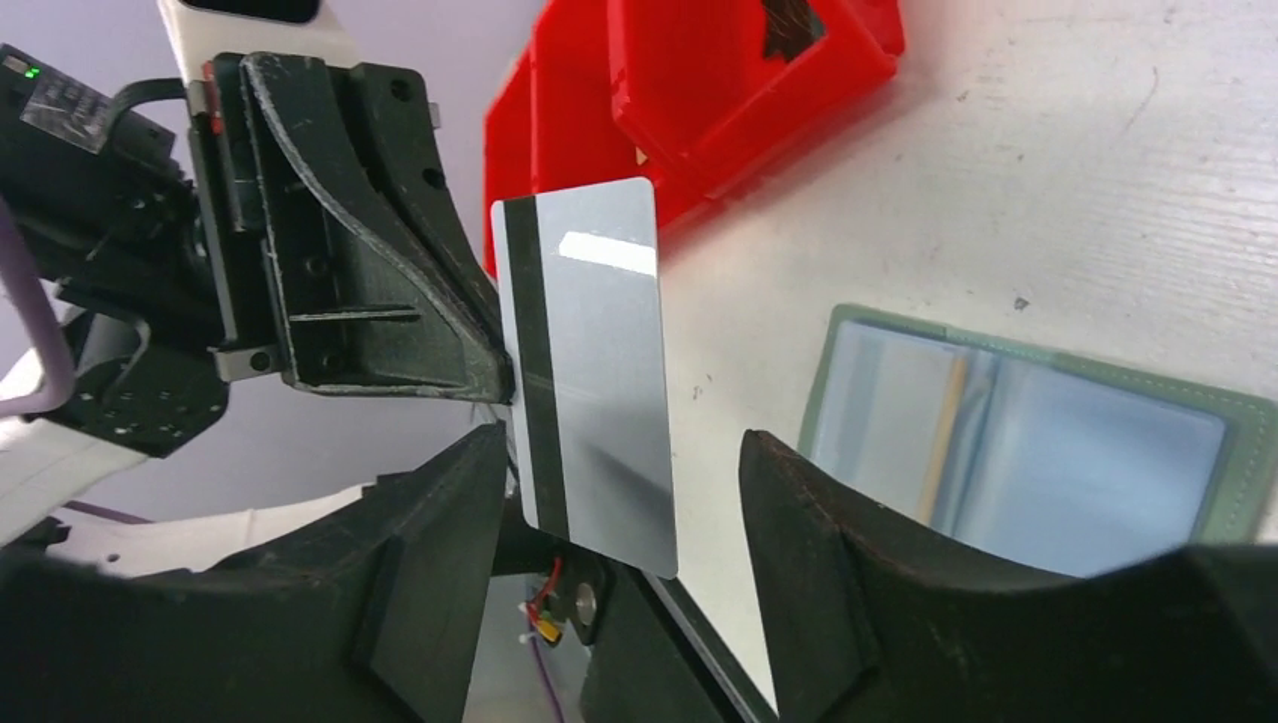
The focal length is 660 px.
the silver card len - 8.5 centimetres
